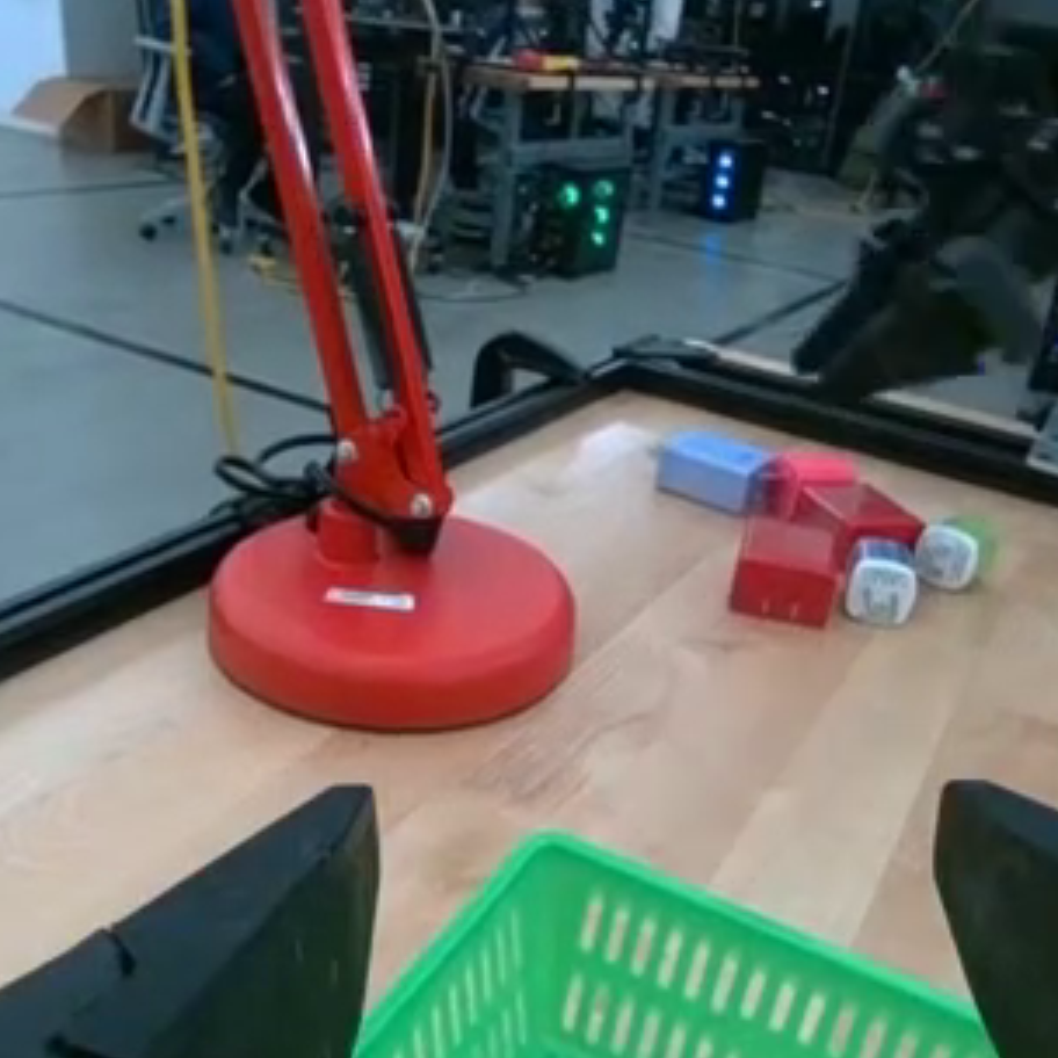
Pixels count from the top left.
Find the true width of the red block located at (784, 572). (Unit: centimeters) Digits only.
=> 4.3
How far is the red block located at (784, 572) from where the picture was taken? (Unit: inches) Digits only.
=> 19.9
